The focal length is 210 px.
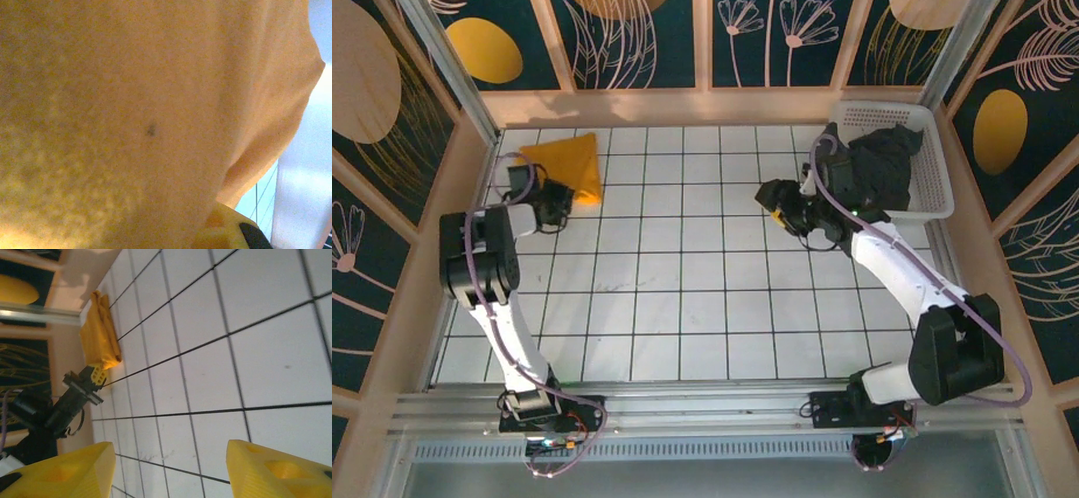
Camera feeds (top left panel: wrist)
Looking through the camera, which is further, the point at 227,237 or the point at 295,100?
the point at 295,100

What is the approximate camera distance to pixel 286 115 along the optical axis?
15.0 cm

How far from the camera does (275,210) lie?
509 millimetres

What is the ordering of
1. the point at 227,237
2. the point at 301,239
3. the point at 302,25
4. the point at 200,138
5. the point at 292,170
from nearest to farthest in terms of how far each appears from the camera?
the point at 227,237, the point at 200,138, the point at 302,25, the point at 292,170, the point at 301,239

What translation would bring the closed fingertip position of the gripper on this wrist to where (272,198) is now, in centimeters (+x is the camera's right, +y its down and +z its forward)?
(23.2, 12.4, 34.8)

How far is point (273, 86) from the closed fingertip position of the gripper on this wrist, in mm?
100

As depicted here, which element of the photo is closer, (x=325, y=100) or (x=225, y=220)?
(x=225, y=220)

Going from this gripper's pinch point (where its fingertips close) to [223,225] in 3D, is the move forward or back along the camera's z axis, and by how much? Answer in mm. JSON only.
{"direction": "back", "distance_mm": 30}

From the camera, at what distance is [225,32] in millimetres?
88

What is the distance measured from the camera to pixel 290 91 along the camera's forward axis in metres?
0.15

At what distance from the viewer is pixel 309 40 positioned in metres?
0.16

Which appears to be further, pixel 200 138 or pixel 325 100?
pixel 325 100

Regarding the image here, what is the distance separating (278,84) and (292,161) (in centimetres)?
30.9

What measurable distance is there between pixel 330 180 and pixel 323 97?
17.7 cm

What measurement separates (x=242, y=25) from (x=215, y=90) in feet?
0.11

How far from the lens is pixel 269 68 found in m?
0.12

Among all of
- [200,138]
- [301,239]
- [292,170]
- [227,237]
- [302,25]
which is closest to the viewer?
[227,237]

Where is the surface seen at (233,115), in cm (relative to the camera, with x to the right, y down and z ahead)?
(3.1, -0.5, 9.2)

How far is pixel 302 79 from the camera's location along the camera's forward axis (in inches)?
6.18

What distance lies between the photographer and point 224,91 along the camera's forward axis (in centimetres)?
9.1

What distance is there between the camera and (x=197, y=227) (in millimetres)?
67

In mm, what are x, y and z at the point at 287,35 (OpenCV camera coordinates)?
(80, -59, 132)

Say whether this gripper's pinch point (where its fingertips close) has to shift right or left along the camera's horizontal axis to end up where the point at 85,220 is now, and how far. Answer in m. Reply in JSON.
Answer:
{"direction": "left", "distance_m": 0.023}

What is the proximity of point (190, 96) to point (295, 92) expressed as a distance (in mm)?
115

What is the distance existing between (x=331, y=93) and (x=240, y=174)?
243 millimetres

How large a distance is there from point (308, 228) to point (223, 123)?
569mm

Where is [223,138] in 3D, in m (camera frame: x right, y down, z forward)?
(0.025, 0.006, 0.089)
